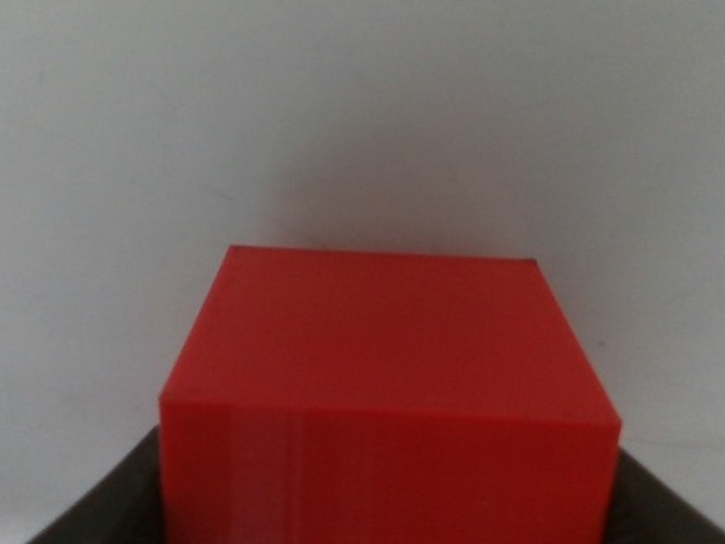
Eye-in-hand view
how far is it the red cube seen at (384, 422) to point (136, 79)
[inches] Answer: 3 in
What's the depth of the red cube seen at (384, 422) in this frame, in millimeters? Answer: 94 mm
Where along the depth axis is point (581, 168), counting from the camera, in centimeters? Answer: 15 cm
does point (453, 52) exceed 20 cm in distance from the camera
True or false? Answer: false
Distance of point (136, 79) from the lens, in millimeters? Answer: 141 mm
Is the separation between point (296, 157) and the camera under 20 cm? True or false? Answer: true
